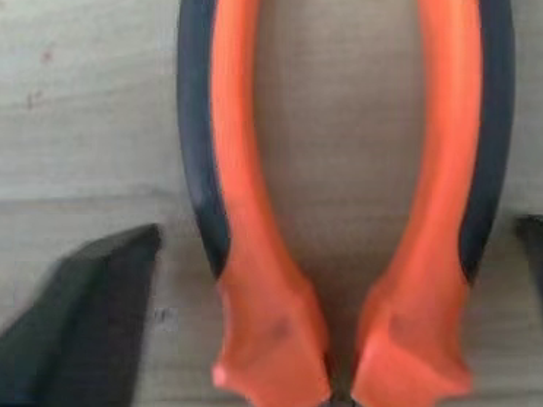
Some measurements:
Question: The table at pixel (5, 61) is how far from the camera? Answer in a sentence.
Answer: Measured from the camera, the table at pixel (5, 61) is 4.5 inches away.

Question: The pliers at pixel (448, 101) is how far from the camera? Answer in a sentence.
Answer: Measured from the camera, the pliers at pixel (448, 101) is 3.6 inches away.

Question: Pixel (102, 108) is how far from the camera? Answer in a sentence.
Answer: Measured from the camera, pixel (102, 108) is 4.4 inches away.

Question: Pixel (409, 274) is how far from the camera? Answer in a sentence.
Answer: Measured from the camera, pixel (409, 274) is 3.6 inches away.

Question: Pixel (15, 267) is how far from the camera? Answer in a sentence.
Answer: Measured from the camera, pixel (15, 267) is 4.6 inches away.

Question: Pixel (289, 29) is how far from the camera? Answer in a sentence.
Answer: Measured from the camera, pixel (289, 29) is 4.2 inches away.

